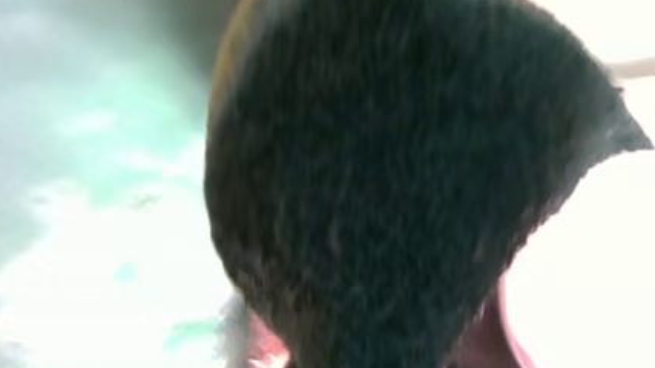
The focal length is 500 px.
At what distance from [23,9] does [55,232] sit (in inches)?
3.22

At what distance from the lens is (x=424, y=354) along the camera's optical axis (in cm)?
6.8

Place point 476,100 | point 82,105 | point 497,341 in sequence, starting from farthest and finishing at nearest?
point 497,341 → point 82,105 → point 476,100

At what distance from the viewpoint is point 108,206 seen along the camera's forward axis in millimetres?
201

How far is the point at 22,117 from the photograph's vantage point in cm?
18.7

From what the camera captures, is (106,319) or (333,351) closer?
(333,351)

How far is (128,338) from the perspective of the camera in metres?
0.213

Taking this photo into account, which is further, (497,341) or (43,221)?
(497,341)

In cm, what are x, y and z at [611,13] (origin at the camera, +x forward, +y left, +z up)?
(23.4, -14.0, 8.5)

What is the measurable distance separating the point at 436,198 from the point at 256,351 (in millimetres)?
182

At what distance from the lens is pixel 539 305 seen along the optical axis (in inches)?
10.24

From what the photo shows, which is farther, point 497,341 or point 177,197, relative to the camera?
point 497,341

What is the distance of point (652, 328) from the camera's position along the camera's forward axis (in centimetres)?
28.5

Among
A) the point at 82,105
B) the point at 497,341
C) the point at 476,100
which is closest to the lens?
the point at 476,100

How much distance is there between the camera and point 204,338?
222mm

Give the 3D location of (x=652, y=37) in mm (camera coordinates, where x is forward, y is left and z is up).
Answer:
(243, -169, 76)

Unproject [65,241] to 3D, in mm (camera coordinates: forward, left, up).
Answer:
(199, 101, -22)

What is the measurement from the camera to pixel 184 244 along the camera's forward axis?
0.212m

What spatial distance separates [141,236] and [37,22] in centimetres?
8.8

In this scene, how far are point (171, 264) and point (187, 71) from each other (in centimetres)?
7.9

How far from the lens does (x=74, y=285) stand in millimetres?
203

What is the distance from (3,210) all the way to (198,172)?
0.070 metres
